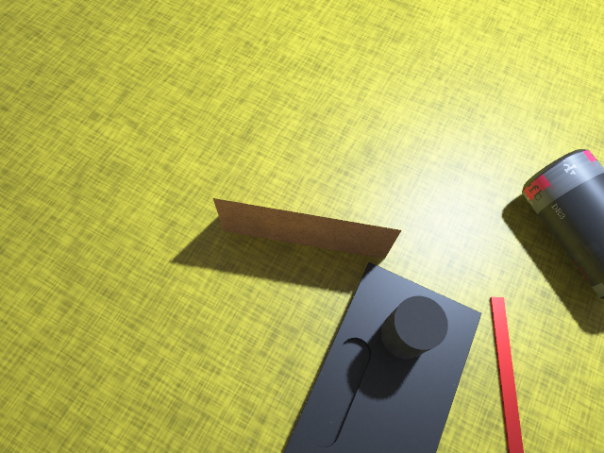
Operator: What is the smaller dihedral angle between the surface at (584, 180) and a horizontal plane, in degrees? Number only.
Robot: 15
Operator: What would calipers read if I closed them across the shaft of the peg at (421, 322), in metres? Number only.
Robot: 0.040
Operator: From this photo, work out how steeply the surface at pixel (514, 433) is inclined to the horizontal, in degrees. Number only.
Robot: 0
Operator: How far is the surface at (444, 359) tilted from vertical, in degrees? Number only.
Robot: 90
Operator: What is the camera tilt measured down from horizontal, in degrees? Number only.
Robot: 67
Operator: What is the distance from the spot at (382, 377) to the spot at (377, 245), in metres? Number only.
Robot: 0.109
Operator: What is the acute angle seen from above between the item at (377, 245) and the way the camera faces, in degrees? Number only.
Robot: 84
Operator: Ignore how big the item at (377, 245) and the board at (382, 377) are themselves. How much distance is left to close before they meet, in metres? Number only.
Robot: 0.009
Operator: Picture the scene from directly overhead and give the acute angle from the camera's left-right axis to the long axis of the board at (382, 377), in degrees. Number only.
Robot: 64
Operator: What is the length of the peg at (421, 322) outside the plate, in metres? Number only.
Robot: 0.053
